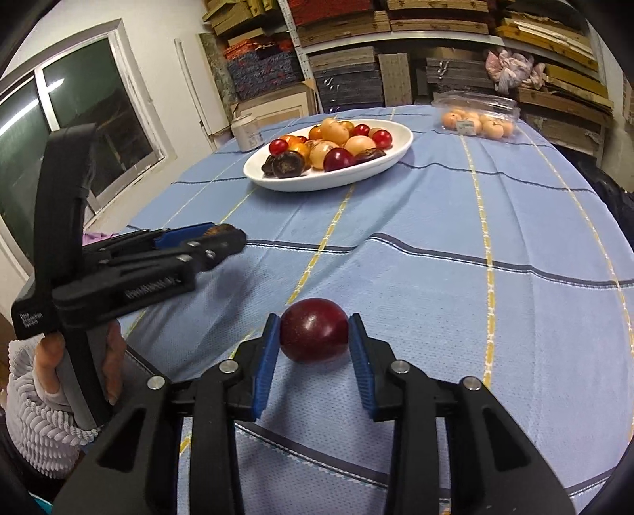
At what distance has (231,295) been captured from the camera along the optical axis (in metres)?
0.209

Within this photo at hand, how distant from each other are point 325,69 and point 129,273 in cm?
153.6

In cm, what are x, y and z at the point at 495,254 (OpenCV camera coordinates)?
(15.2, -0.5, 16.1)

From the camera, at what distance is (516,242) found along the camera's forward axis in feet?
0.528

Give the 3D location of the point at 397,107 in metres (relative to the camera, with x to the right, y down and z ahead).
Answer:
(0.229, -0.417, 0.540)

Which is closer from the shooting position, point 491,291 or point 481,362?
point 481,362

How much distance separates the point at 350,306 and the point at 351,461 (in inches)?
4.13

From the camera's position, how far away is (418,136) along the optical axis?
0.365m

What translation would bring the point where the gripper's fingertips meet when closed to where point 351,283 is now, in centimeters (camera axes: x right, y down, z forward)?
(2.8, -1.9, 5.5)

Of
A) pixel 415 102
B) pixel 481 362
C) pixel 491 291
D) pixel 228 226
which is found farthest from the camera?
pixel 415 102

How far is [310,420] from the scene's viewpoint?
117 millimetres

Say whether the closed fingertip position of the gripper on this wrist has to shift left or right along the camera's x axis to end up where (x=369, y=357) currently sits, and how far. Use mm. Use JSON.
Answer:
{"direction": "right", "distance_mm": 20}

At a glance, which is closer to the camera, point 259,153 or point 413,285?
point 413,285

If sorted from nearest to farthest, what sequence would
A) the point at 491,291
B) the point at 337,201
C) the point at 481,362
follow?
1. the point at 481,362
2. the point at 491,291
3. the point at 337,201

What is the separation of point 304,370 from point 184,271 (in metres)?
0.092

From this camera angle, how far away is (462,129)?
13.57 inches

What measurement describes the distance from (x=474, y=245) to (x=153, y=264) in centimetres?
23.1

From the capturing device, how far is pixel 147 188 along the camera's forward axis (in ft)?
3.786

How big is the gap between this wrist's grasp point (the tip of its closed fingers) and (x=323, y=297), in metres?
0.054

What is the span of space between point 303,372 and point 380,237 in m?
0.132

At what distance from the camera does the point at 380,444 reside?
98 millimetres

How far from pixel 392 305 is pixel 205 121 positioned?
5.661ft

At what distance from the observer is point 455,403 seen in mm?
61

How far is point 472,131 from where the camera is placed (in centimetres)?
32.9

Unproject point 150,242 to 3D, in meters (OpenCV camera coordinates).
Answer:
(-0.137, -0.016, 0.172)

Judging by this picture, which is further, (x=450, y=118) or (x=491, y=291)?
(x=450, y=118)

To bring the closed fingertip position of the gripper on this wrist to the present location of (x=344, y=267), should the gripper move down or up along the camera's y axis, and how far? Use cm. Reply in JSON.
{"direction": "up", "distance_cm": 3.1}
